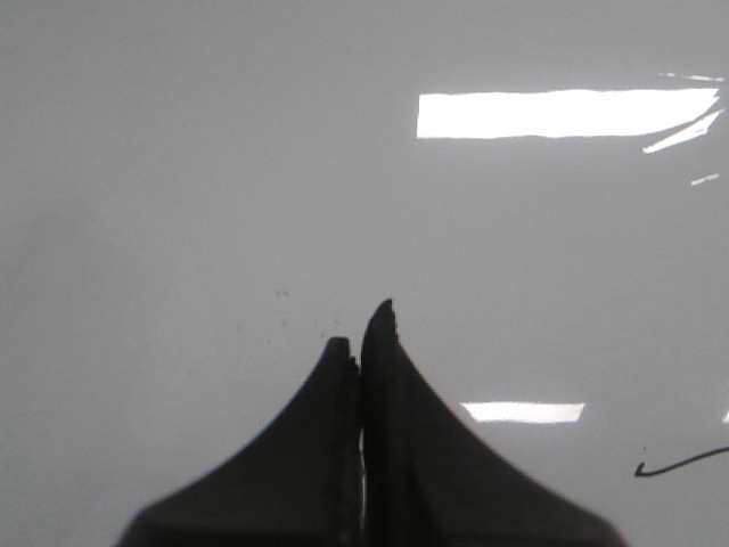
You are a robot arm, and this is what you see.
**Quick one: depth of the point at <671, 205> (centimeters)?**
roughly 42.9 cm

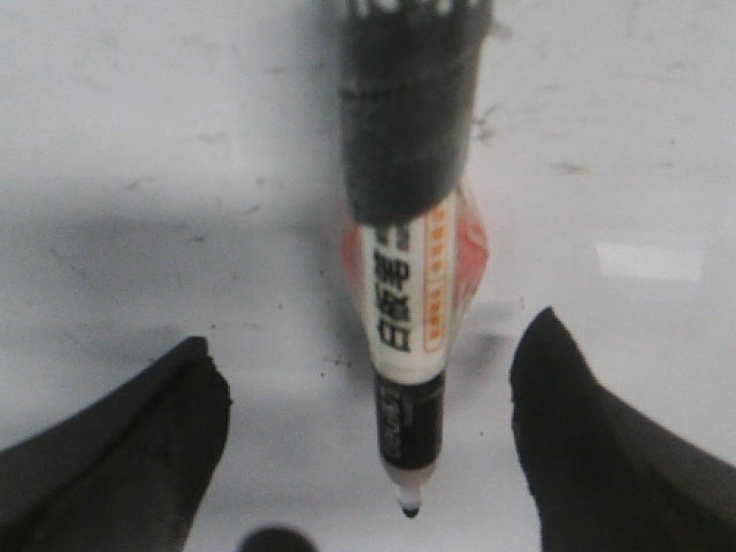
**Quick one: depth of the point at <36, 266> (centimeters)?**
roughly 13.4 cm

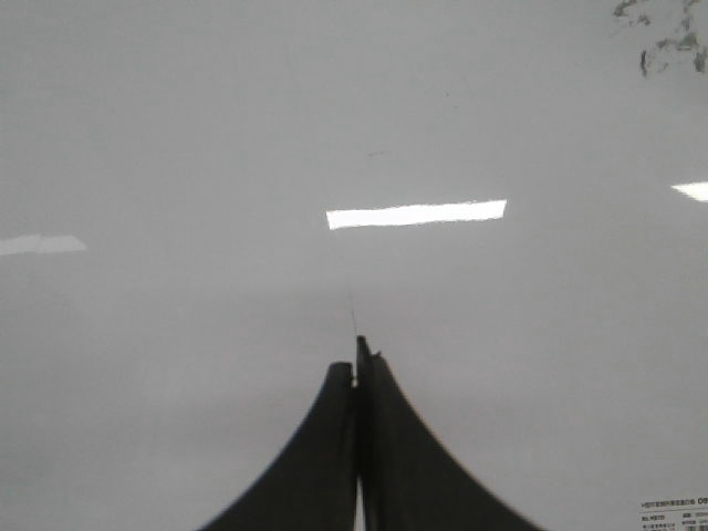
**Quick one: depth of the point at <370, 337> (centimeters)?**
roughly 31.1 cm

